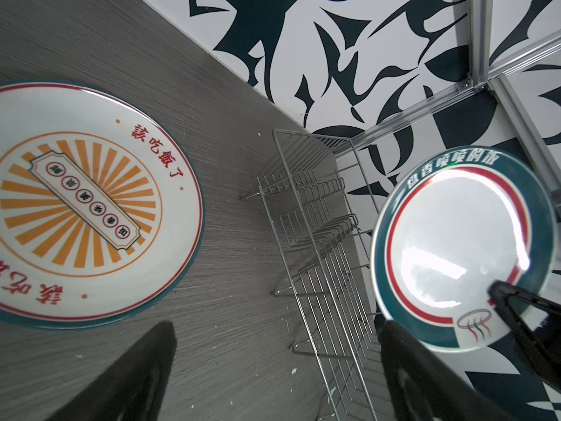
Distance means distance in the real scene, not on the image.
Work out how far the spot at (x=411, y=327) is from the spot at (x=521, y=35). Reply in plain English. The spot at (x=411, y=327) and the spot at (x=521, y=35) sit about 70.5 cm from each other.
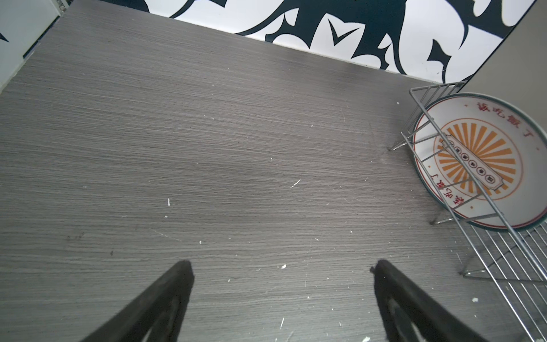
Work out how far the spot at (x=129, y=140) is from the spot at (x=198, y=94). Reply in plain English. The spot at (x=129, y=140) and the spot at (x=198, y=94) sit about 13.0 cm from each other.
